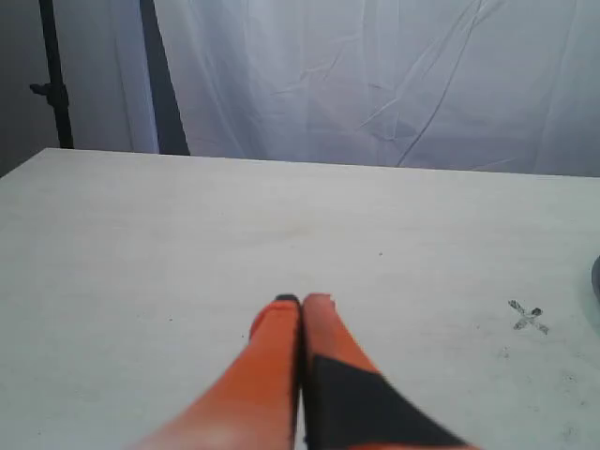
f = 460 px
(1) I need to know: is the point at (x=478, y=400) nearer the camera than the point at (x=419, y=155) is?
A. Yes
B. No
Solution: A
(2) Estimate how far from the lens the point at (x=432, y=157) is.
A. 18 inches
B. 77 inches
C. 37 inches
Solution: C
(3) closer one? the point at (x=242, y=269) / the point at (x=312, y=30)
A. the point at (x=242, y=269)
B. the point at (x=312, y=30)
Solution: A
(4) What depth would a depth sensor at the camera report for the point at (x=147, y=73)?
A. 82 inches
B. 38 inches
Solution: B
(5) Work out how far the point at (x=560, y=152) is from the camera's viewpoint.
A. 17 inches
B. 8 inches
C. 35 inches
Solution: C
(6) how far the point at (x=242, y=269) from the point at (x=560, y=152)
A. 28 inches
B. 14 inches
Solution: A
